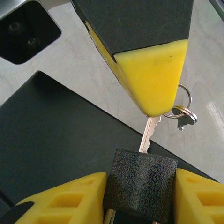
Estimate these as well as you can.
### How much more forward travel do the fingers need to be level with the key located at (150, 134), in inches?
0.6 inches from the fingertips.

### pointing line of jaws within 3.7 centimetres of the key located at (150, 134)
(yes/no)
yes

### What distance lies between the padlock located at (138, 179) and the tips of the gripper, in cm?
Something like 1.0 centimetres.

